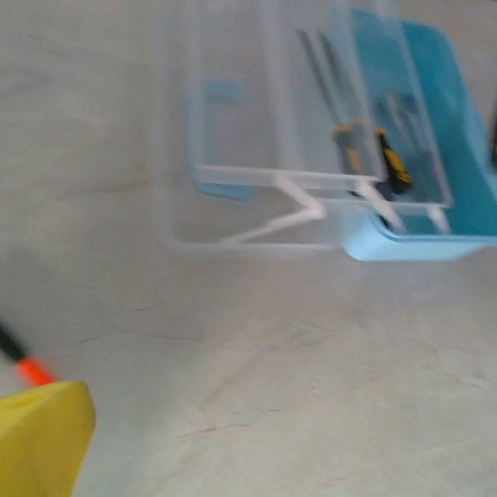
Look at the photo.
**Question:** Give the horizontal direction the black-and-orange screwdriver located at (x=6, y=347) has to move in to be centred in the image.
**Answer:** right

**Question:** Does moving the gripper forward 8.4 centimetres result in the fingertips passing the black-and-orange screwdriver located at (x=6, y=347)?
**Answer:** no

